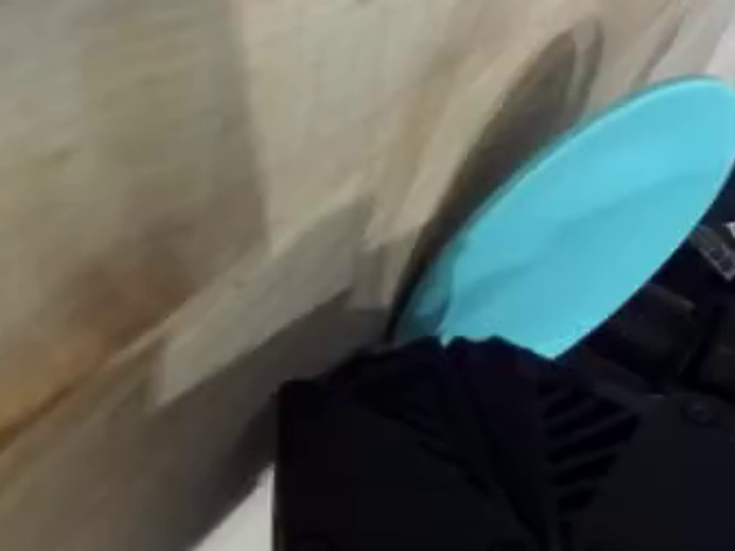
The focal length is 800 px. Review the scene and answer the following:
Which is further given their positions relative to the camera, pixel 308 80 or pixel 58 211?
pixel 308 80

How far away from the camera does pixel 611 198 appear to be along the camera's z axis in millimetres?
208

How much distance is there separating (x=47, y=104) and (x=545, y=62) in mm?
152

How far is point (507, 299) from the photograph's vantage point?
21.3 cm

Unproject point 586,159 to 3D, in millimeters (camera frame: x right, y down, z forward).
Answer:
(49, -26, 190)

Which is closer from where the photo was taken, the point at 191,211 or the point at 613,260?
the point at 191,211

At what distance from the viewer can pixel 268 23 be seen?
88 millimetres

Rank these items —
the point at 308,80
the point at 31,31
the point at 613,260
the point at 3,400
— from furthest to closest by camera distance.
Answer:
the point at 613,260 > the point at 308,80 > the point at 3,400 > the point at 31,31

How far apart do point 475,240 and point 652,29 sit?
0.151 meters

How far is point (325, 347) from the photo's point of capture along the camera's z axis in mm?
155

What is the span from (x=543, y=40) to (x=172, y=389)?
11.9 cm

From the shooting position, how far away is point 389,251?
0.177m

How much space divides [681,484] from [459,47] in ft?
0.276

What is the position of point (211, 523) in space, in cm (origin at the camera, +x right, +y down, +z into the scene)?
(-3.2, 5.1, 16.2)

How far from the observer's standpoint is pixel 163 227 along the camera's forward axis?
3.54 inches

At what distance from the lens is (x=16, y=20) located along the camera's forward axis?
0.189 ft

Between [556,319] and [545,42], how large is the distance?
75 mm

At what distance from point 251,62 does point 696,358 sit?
1.629 feet

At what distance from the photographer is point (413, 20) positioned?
12.0cm

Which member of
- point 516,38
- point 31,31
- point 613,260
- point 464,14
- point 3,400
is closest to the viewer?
point 31,31

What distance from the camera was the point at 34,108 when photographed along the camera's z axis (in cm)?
6.4

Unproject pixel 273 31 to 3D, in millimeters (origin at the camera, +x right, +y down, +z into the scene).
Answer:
(-11, -27, 89)

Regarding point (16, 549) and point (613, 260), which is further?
point (613, 260)
